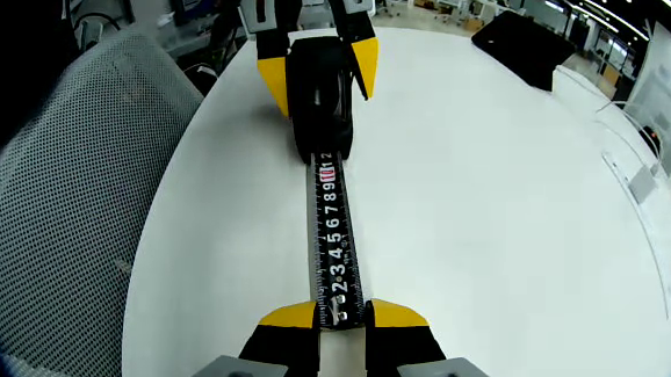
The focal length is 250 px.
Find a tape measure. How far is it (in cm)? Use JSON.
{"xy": [339, 297], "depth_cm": 11.5}
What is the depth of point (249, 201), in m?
0.17
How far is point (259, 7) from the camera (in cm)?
14.0
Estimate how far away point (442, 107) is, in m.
0.25
